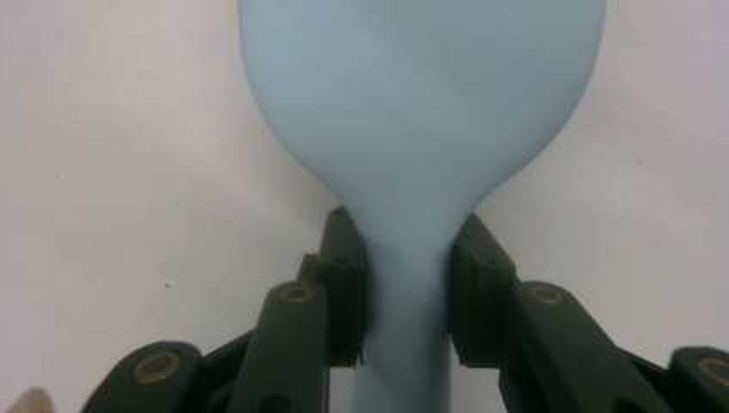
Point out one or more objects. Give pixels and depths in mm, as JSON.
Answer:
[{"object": "hairbrush", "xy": [420, 104], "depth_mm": 75}]

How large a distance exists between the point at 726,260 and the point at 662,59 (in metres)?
0.074

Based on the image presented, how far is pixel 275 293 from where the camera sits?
7.1cm

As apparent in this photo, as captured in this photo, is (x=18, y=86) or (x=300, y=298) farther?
(x=18, y=86)

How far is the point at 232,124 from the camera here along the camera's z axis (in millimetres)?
138

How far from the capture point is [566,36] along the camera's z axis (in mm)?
74

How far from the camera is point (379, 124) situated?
0.253 ft

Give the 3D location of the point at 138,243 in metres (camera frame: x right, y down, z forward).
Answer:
(-0.084, 0.013, 0.138)

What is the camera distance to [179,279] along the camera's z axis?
5.40 inches

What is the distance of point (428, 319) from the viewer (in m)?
0.086

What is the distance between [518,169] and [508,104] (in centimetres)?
1.6

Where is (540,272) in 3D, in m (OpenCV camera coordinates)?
(0.064, 0.023, 0.133)

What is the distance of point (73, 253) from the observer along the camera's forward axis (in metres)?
0.138

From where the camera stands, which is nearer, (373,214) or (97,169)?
(373,214)

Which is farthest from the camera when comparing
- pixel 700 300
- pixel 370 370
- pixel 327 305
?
pixel 700 300

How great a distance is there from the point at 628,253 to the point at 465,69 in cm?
10.3

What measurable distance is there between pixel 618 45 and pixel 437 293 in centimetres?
11.7

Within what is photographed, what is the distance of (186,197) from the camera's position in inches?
5.44
